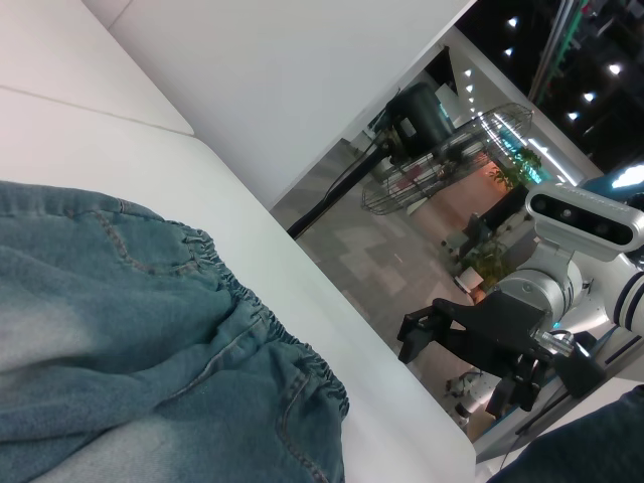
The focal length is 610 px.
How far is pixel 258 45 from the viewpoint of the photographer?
91.6 cm

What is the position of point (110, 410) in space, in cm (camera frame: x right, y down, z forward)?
(-9.7, 7.8, 29.3)

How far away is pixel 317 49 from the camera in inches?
35.35

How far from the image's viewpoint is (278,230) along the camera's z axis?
859mm

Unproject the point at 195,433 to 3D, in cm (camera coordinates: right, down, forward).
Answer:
(-6.8, 10.8, 35.2)

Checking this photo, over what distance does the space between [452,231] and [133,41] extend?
469.9cm

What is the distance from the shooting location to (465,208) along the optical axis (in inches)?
211.45

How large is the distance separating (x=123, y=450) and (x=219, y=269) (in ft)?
0.852

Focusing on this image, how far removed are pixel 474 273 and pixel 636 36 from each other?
2.231m

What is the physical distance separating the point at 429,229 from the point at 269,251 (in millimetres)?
4815

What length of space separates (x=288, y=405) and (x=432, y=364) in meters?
2.914

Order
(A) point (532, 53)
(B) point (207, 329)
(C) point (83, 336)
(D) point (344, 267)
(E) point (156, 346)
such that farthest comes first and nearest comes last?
(A) point (532, 53), (D) point (344, 267), (B) point (207, 329), (E) point (156, 346), (C) point (83, 336)

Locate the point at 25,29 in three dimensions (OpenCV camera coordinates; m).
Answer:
(-0.322, -0.240, 0.688)

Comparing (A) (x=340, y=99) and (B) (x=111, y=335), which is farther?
(A) (x=340, y=99)

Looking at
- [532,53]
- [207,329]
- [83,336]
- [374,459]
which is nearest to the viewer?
[83,336]

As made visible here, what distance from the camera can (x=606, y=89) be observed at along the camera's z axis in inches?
216.16

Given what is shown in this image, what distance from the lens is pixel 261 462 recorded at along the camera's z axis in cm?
39.4

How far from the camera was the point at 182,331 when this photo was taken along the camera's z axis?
418mm

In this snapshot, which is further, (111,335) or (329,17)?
(329,17)

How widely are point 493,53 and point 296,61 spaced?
5.762m

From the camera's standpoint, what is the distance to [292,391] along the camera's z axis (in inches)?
18.60

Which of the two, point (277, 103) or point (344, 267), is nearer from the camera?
point (277, 103)

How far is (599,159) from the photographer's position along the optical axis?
5951 mm
